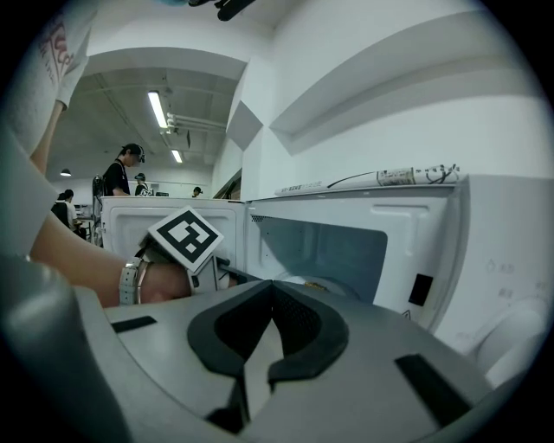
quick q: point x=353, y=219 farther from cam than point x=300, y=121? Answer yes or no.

no

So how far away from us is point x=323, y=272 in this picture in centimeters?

roughly 40.2 cm

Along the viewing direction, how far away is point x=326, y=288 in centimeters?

roughly 29.1 cm

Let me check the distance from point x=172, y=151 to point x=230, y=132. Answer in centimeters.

roughly 435.0 cm

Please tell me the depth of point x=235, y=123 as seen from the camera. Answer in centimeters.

roughly 76.4 cm

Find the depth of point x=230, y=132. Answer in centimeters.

roughly 88.6 cm

